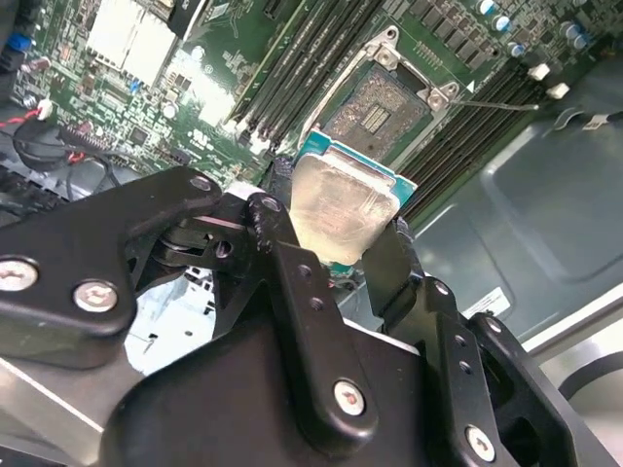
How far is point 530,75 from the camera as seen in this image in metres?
0.241

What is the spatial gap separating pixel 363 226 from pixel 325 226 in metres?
0.015

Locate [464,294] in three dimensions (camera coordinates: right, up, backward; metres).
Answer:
(0.100, -0.040, -0.247)

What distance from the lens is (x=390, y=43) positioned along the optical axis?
0.799 ft

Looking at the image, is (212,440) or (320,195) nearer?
(212,440)

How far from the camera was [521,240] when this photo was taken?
23.1cm

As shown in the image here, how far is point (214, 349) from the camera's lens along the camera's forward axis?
0.219 ft

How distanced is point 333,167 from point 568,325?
0.135 meters

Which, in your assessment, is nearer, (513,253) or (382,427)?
(382,427)

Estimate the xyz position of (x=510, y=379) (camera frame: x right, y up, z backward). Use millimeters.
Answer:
(51, -38, -98)

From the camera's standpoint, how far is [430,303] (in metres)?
0.110

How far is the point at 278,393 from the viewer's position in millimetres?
65

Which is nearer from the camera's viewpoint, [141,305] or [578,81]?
[578,81]

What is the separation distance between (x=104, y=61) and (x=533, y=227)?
0.289 meters

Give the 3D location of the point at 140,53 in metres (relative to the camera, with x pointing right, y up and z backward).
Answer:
(-0.107, 0.113, -0.243)

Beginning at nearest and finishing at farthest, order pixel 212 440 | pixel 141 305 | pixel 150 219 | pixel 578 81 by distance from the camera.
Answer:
pixel 212 440 < pixel 150 219 < pixel 578 81 < pixel 141 305

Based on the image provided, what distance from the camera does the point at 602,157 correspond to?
0.217 metres

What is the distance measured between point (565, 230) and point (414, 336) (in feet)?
0.524

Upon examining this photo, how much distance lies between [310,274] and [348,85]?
0.205 metres

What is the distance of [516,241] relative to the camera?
23.4 centimetres

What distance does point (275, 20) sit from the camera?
0.238 metres

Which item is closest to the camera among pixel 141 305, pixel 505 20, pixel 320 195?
pixel 320 195

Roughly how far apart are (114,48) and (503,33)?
0.245 meters
